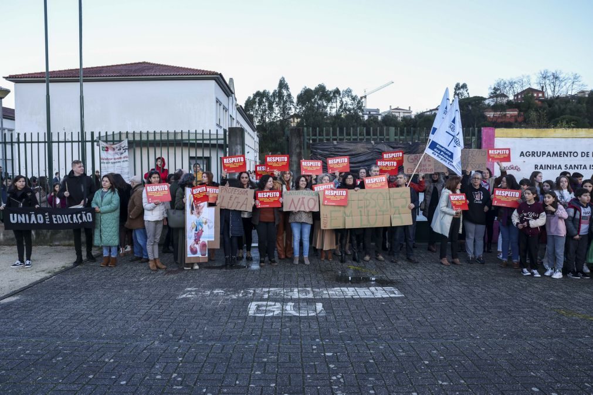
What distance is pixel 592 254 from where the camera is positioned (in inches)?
318

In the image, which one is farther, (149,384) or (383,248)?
(383,248)

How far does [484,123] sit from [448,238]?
1023 inches

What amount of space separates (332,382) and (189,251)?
5.32m

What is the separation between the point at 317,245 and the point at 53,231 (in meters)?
6.59

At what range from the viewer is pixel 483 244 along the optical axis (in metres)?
9.36

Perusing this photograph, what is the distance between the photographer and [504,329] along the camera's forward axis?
5.36 metres

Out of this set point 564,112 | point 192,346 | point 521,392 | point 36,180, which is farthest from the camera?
point 564,112

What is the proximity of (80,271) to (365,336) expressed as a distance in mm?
5951

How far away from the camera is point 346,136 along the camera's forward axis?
1159 centimetres

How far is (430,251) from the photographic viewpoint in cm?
1058

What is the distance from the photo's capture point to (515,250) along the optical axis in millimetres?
8859

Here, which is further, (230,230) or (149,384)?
(230,230)

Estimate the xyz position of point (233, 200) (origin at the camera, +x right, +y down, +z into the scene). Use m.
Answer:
(-1.23, 0.05, 8.81)

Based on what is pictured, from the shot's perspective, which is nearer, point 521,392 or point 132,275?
point 521,392

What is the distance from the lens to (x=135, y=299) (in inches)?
263

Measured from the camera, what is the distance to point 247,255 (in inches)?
377

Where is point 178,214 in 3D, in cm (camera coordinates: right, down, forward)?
(-226, 33, 869)

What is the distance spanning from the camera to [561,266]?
319 inches

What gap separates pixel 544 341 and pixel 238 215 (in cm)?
563

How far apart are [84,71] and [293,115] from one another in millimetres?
32472

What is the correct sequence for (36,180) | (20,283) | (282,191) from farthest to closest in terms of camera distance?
(36,180)
(282,191)
(20,283)

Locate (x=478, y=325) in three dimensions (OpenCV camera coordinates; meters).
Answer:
(2.20, 1.55, 5.48)
